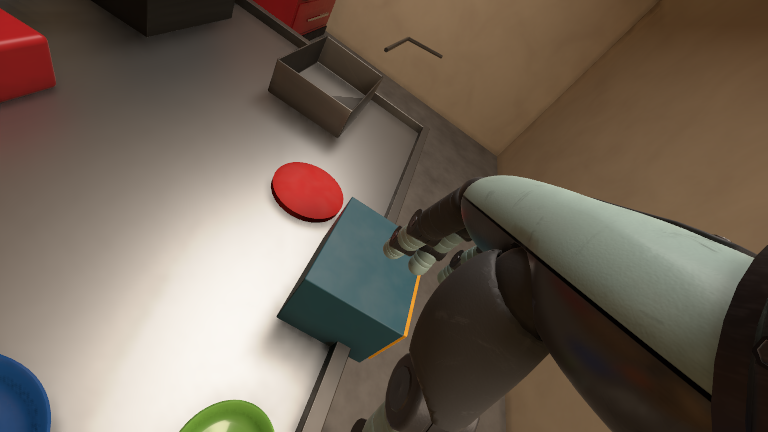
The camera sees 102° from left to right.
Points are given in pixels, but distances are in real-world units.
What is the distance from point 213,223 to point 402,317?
337mm

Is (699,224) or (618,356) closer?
(618,356)

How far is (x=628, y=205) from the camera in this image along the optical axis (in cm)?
166.8

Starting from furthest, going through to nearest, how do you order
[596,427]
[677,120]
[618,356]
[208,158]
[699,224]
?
[677,120] > [699,224] > [596,427] > [208,158] > [618,356]

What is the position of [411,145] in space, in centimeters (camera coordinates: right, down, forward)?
(8.8, -22.6, 100.4)

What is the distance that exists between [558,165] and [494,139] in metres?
1.221

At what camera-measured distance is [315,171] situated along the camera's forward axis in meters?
0.668

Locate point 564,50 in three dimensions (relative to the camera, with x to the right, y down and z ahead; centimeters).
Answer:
(167.5, -153.6, 290.0)

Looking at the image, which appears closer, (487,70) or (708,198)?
(708,198)

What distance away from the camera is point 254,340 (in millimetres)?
437

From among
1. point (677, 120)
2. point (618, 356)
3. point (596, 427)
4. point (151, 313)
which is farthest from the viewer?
point (677, 120)

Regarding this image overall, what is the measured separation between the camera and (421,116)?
3.272 meters

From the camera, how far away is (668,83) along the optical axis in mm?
1920

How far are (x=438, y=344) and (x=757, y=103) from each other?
2.151m

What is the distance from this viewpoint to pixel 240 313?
448mm

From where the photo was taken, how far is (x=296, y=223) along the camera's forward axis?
1.941 feet

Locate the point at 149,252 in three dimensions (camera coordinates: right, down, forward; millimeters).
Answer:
(-326, 51, 435)

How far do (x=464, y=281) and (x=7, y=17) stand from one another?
2.346 feet

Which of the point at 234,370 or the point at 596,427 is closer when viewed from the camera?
the point at 234,370

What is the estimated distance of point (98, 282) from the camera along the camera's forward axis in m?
0.386

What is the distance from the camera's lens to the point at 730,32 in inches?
67.97

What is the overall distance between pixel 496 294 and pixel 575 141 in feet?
9.372

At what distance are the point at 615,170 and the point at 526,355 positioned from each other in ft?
7.559
